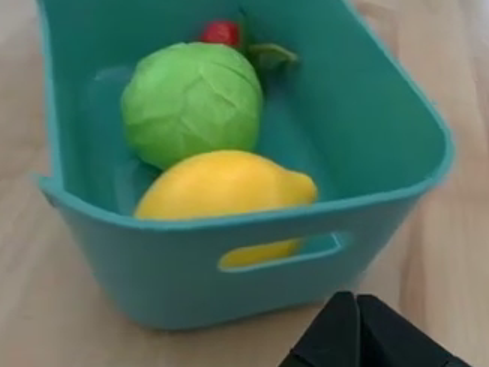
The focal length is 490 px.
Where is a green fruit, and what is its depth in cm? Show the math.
Pixel: (194, 90)
Endpoints: (123, 116), (259, 87)
Size in pixels = √((259 − 123)² + (116 − 87)²) = 139 px
Physical size ≈ 4.9 cm
Distance = focal length × physical size ÷ size in pixels = 490 × 4.9 ÷ 139 = 17.3 cm
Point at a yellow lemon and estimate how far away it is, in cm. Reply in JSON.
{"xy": [227, 183], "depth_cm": 13.2}
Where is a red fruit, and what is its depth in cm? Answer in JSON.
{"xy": [224, 30], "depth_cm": 20.8}
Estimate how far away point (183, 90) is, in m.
0.16
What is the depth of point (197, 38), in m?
0.22
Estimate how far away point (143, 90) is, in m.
0.16
